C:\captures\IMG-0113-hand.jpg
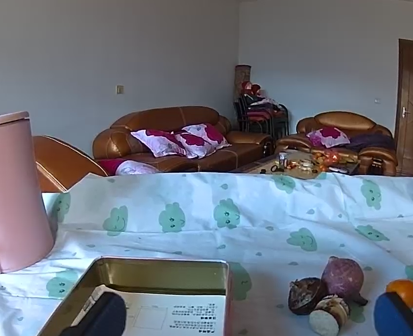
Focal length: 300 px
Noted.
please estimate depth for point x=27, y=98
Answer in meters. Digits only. 2.14
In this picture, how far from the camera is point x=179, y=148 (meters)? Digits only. 2.77
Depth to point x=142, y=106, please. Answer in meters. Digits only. 3.28
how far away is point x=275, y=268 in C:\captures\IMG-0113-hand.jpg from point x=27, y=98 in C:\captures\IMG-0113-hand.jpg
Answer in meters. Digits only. 2.50
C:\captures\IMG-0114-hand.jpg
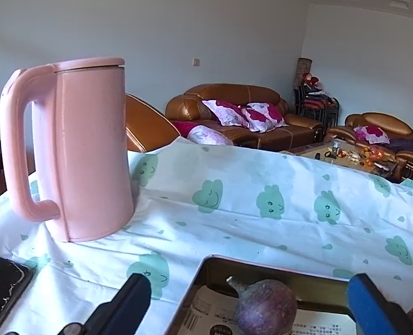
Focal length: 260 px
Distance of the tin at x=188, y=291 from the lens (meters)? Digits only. 0.17
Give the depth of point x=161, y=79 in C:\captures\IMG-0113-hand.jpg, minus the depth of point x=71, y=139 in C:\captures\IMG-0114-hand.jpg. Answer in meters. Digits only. 3.22
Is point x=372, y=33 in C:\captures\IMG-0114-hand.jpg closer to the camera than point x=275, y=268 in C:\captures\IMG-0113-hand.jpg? no
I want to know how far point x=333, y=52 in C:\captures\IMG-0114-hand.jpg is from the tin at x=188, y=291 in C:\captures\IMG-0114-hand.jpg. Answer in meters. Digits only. 4.91
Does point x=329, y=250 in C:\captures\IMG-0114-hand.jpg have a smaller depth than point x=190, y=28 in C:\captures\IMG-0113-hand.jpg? yes
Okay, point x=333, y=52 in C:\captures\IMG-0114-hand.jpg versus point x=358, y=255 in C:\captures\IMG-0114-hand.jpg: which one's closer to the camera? point x=358, y=255 in C:\captures\IMG-0114-hand.jpg
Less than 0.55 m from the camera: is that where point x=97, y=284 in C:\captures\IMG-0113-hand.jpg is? yes
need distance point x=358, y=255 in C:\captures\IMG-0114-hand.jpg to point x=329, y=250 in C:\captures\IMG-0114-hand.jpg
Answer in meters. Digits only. 0.04
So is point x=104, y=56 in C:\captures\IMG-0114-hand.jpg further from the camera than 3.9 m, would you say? no
